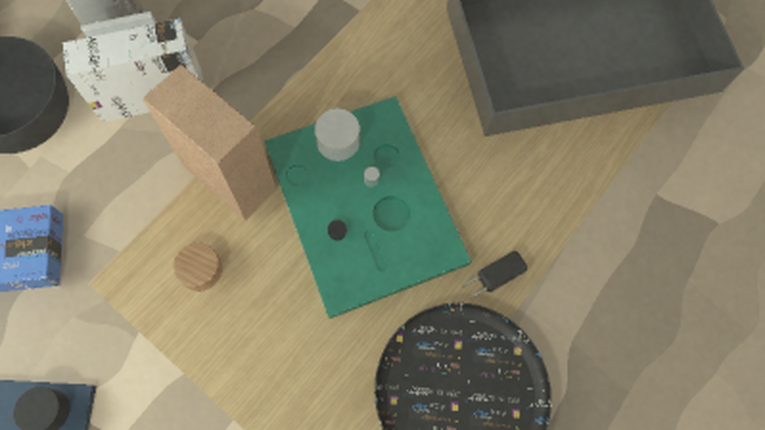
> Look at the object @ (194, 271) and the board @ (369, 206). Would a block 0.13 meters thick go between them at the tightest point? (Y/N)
N
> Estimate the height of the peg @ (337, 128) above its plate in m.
0.03
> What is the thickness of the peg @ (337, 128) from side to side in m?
0.04
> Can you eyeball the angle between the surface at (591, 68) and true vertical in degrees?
90
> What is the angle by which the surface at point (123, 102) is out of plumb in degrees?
0
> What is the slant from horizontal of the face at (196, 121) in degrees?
0
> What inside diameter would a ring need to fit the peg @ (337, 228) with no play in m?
0.02
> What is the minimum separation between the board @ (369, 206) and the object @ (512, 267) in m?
0.01
